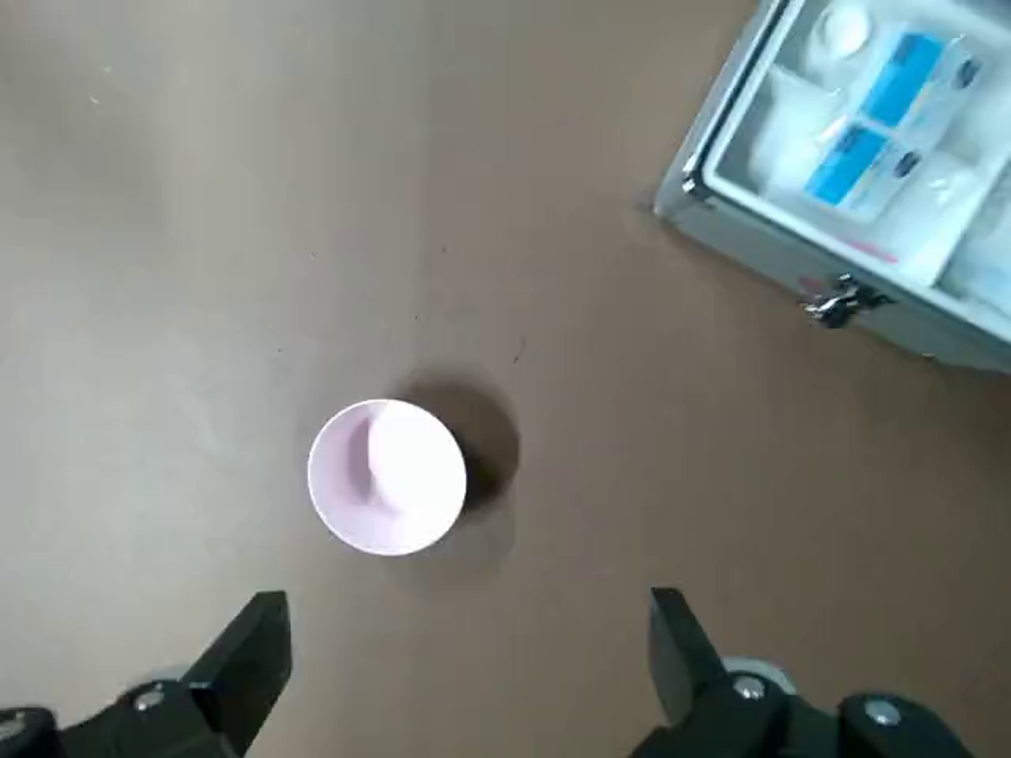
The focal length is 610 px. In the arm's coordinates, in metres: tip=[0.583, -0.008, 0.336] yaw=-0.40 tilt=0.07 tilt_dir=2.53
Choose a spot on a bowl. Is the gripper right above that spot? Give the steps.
Bowl: at (389, 474)
Spot straight below the gripper: (526, 408)
Error right in the image ≈ -0.112 m
Error up in the image ≈ -0.054 m
Image right, in the arm's axes = (cos(yaw), sin(yaw)) = (cos(-0.40), sin(-0.40)) = (0.921, -0.389)
Image up, in the arm's axes = (-sin(yaw), cos(yaw)) = (0.389, 0.921)
Move = error right × image right + error up × image up = -0.112 × (0.921, -0.389) + (-0.054) × (0.389, 0.921) = (-0.124, -0.006) m
Goal = tip + move = (0.583, -0.008) + (-0.124, -0.006) = (0.459, -0.014) m
Length of the move = √((-0.124)² + (-0.006)²) = 0.124 m
Lined up (within 0.02 m)? 0.124 ≥ 0.02, so no
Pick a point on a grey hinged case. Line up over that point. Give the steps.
Grey hinged case: at (885, 158)
Spot straight below the gripper: (526, 408)
Error right in the image ≈ 0.209 m
Error up in the image ≈ 0.158 m
Image right, in the arm's axes = (cos(yaw), sin(yaw)) = (cos(-0.40), sin(-0.40)) = (0.921, -0.389)
Image up, in the arm's axes = (-sin(yaw), cos(yaw)) = (0.389, 0.921)
Move = error right × image right + error up × image up = 0.209 × (0.921, -0.389) + 0.158 × (0.389, 0.921) = (0.254, 0.064) m
Goal = tip + move = (0.583, -0.008) + (0.254, 0.064) = (0.837, 0.056) m
Length of the move = √(0.254² + 0.064²) = 0.262 m
Lined up already (within 0.02 m)? 0.262 ≥ 0.02, so no
